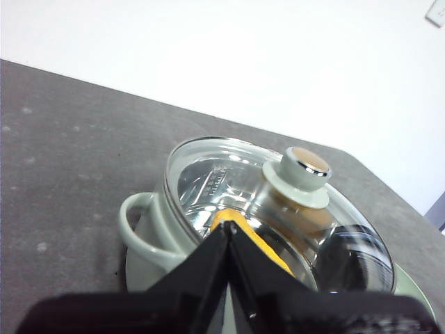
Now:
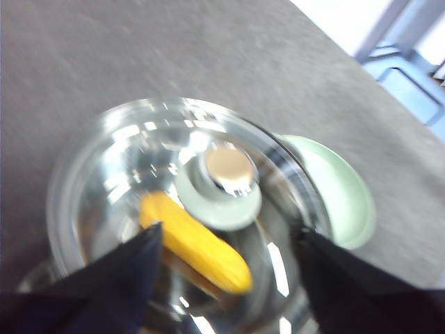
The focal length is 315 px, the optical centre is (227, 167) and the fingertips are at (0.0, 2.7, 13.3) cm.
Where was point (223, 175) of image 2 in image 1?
[305, 161]
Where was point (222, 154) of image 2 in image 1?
[304, 153]
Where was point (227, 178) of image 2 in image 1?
[308, 163]
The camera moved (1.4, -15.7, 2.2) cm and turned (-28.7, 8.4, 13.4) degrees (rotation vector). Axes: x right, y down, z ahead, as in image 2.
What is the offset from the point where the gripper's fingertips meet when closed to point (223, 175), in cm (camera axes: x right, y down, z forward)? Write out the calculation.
Same point in image 1: (305, 161)
Lens distortion: small
Without the rotation = (305, 161) rotated by (28.7, -8.4, -13.4) degrees = (241, -26)
Parallax in y = -26 - 175 = -201 px
Pixels from centre = -26 - 167 = -193 px
Depth = (focal length * move down - pixels from centre * move ahead) / parallax = (315 * (-15.7) - (-193) * 2.2) / (-201) = (-4945.5 - (-424.6)) / (-201) = -4520.9 / (-201) = 22.5 cm
Right of the camera = (x - centre x) * depth / focal length = (223 - 227) * 22.5 / 315 = -0.3 cm
Down from the camera = (y - centre y) * depth / focal length = (175 - 167) * 22.5 / 315 = 0.6 cm
Offset = (right, down, depth) - fingertips = (-0.3, 0.6, 22.5) - (0.0, 2.7, 13.3) = (-0.3, -2.1, 9.2) cm
Would closing now pinch that exact spot? no
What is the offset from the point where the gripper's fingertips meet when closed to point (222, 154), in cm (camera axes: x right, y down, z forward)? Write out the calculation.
Same point in image 1: (304, 153)
Lens distortion: small
Without the rotation = (304, 153) rotated by (28.7, -8.4, -13.4) degrees = (238, -36)
Parallax in y = -36 - 154 = -190 px
Pixels from centre = -36 - 167 = -203 px
Depth = (focal length * move down - pixels from centre * move ahead) / parallax = (315 * (-15.7) - (-203) * 2.2) / (-190) = (-4945.5 - (-446.6)) / (-190) = -4498.9 / (-190) = 23.7 cm
Right of the camera = (x - centre x) * depth / focal length = (222 - 227) * 23.7 / 315 = -0.4 cm
Down from the camera = (y - centre y) * depth / focal length = (154 - 167) * 23.7 / 315 = -1.0 cm
Offset = (right, down, depth) - fingertips = (-0.4, -1.0, 23.7) - (0.0, 2.7, 13.3) = (-0.4, -3.7, 10.4) cm
Would closing now pinch that exact spot? no
